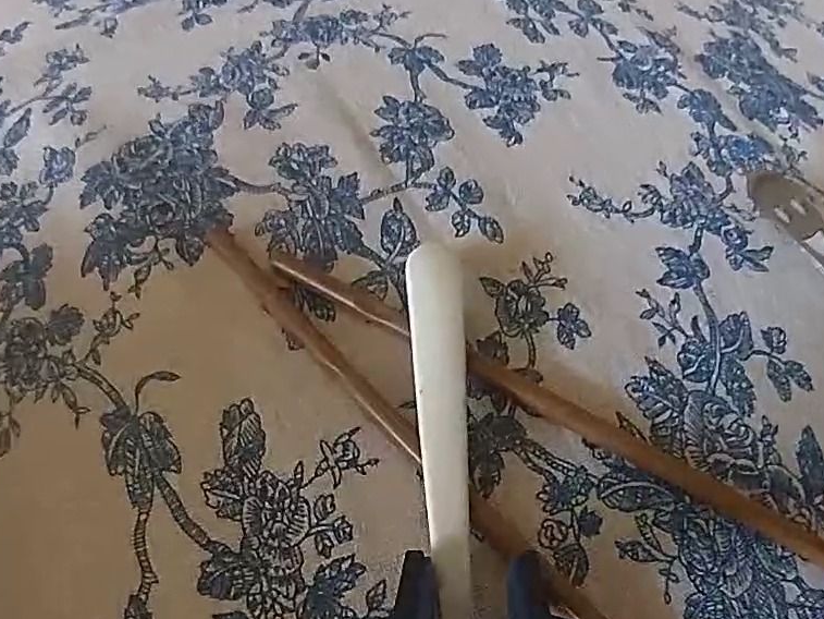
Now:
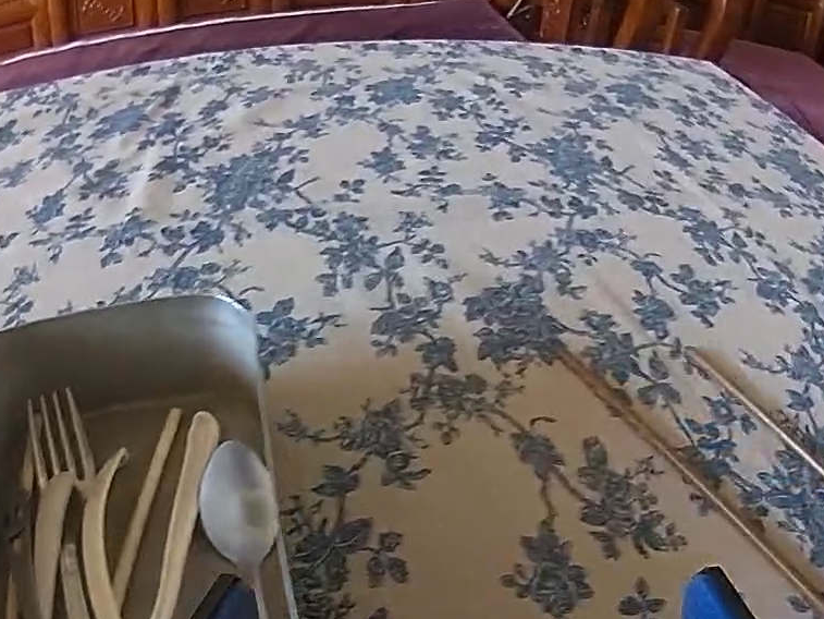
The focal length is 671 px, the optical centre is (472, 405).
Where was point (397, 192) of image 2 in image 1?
[64, 25]
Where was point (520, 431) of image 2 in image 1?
[117, 406]
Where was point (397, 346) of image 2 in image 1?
out of view
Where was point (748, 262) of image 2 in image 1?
[602, 33]
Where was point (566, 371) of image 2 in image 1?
[221, 268]
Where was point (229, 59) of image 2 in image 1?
out of view
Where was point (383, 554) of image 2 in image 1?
out of view
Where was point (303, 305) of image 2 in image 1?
out of view
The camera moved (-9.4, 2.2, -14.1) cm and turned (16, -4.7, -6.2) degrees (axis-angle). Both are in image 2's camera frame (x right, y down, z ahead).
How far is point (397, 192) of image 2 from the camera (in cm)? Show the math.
Same point in image 1: (64, 25)
Lens distortion: too large to triangulate
Depth ~ 40.8 cm
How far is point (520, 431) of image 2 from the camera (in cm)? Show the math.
Same point in image 1: (117, 406)
Lens distortion: too large to triangulate
Depth ~ 28.6 cm
